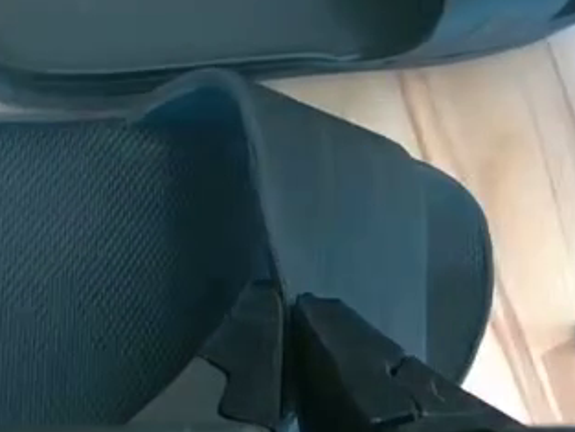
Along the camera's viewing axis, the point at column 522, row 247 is 22.8 centimeters out.
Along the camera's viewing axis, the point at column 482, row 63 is 23.0 centimeters out.
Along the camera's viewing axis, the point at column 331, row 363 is 7.5 centimeters out.
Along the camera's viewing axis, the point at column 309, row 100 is 20.2 centimeters out.
